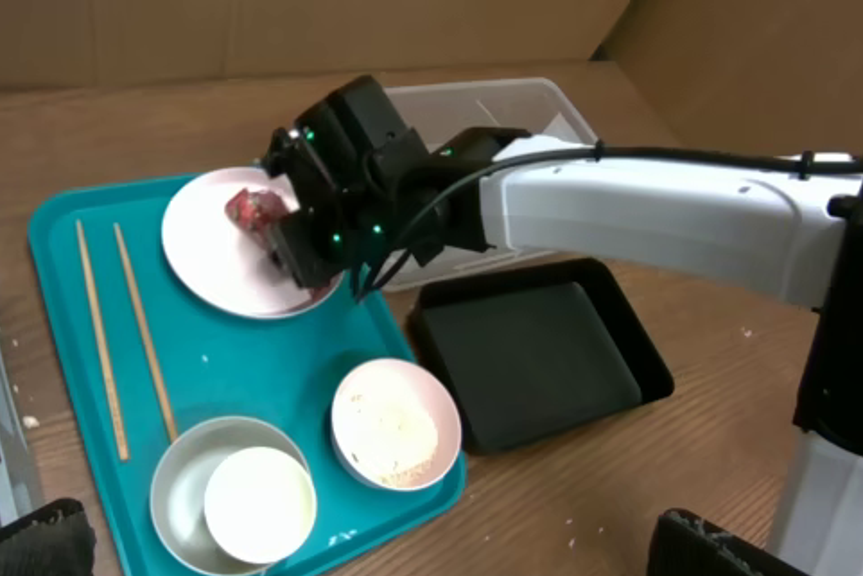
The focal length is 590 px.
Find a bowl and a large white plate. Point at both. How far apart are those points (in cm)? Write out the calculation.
Bowl: at (397, 431), depth ≈ 53.6 cm
Large white plate: at (225, 268), depth ≈ 57.7 cm
Gap across the image ≈ 22.8 cm
Depth gap = 57.7 - 53.6 = 4.1 cm
Total distance = √(gap across the image² + depth gap²) = √(22.8² + 4.1²) = 23.2 cm
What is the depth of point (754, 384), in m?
0.75
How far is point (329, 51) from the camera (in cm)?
75.3
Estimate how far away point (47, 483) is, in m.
0.45
